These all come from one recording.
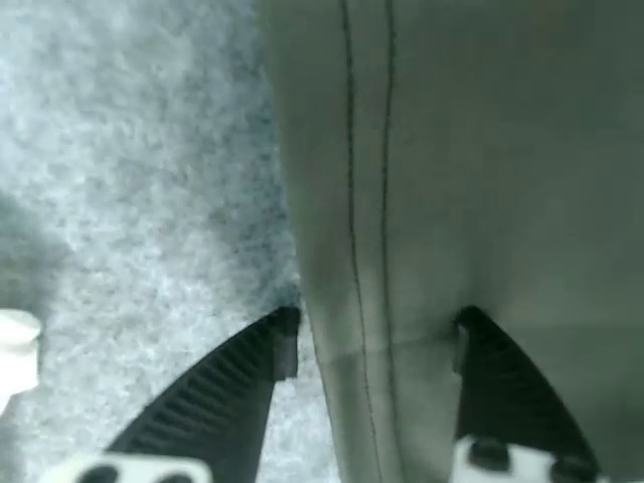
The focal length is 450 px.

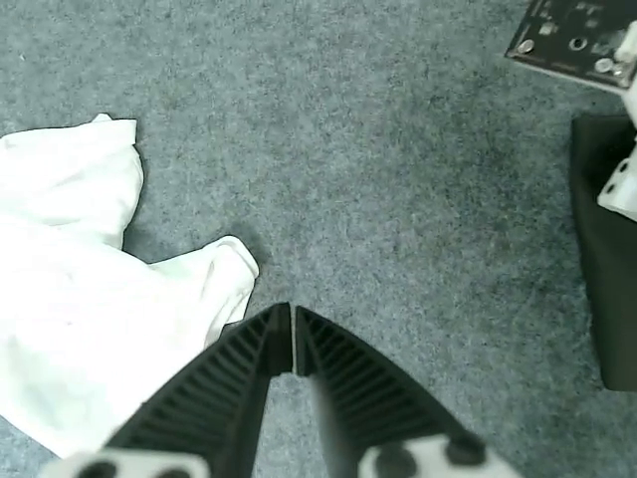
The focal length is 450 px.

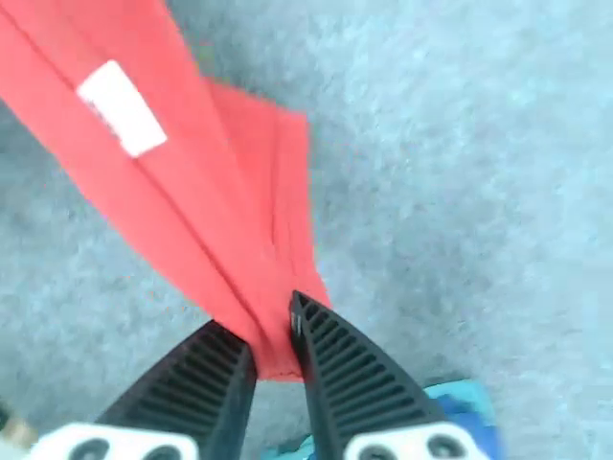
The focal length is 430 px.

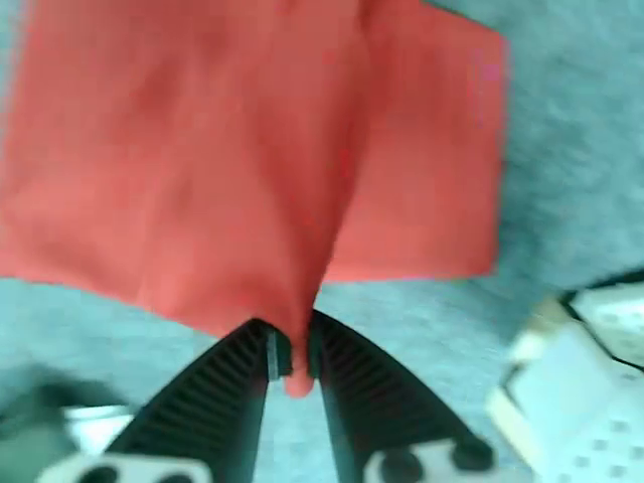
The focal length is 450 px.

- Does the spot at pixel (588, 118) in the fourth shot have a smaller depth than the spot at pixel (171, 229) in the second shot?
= Yes
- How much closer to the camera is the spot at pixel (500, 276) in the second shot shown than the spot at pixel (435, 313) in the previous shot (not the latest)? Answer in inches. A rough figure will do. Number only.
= 2
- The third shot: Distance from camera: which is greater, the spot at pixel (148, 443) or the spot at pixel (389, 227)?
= spot at pixel (389, 227)
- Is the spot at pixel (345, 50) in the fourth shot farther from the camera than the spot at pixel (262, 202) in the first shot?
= Yes
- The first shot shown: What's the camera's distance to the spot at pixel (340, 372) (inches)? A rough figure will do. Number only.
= 5
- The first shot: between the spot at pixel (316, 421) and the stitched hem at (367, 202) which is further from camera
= spot at pixel (316, 421)
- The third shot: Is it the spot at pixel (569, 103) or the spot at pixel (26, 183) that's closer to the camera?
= spot at pixel (26, 183)
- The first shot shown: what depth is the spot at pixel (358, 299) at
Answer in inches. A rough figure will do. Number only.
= 5
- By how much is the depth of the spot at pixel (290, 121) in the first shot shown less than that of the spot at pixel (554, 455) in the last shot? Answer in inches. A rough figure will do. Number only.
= 4
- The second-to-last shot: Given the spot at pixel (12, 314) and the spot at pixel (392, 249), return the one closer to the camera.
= spot at pixel (12, 314)
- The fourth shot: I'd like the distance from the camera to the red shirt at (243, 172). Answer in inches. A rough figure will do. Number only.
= 7
